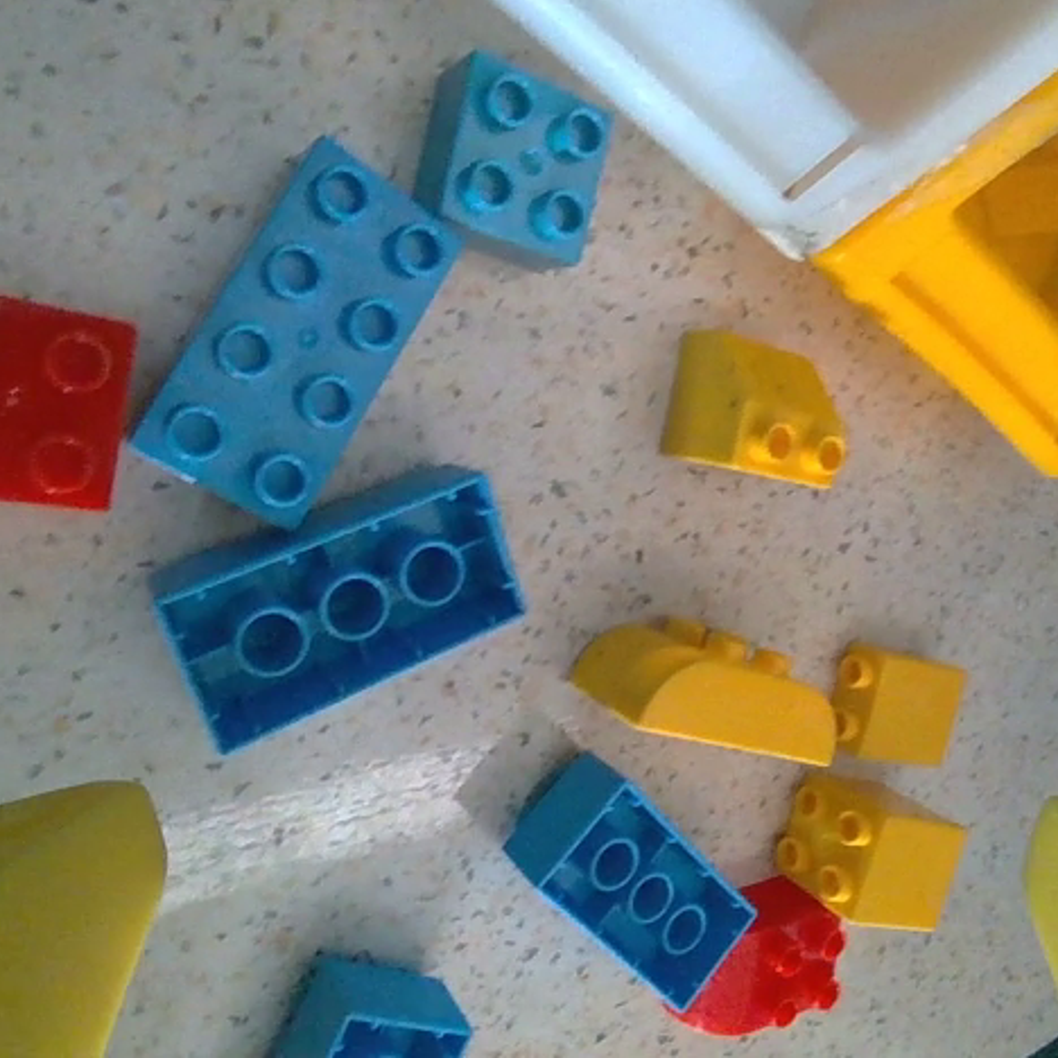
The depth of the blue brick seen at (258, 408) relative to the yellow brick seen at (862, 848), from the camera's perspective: closer.
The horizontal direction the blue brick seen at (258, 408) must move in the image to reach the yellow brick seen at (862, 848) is right.
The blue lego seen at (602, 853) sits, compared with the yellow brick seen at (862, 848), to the left in the photo.
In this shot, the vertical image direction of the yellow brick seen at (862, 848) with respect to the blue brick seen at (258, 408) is down.
